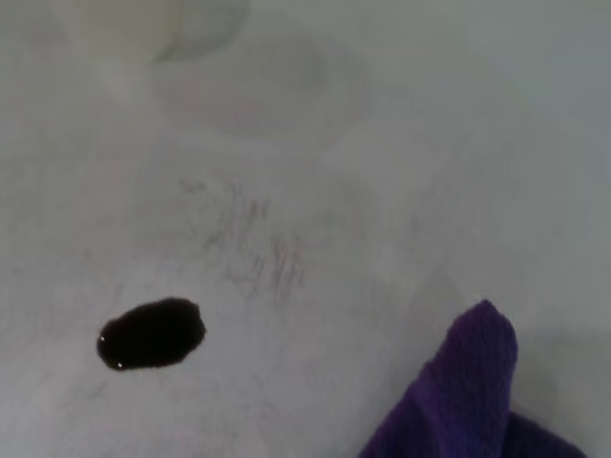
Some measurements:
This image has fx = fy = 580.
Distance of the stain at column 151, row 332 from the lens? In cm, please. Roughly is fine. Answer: 24cm.
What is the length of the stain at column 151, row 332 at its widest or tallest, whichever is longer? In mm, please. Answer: 42mm.
